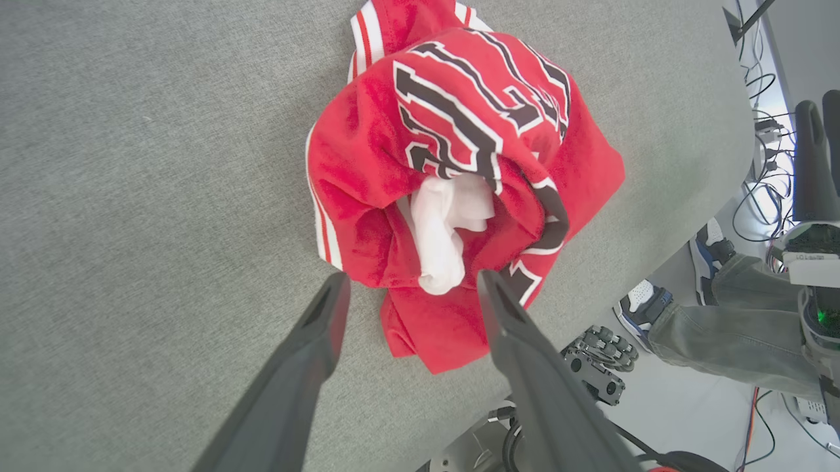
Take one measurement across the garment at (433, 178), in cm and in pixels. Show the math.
Real size ≈ 12.4 cm
Opposite edges: (332, 101), (551, 267)
Size in the image = √((551 − 332)² + (267 − 101)²) = 275 px
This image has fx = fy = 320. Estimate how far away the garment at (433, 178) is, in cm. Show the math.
Distance = focal length × real size ÷ size in the image = 320 × 12.4 ÷ 275 = 14.4 cm
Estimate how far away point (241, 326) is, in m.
0.182
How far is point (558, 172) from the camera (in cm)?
18.6
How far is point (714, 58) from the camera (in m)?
0.346
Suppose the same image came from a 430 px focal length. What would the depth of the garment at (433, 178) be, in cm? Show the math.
Distance = focal length × real size ÷ size in the image = 430 × 12.4 ÷ 275 = 19.4 cm
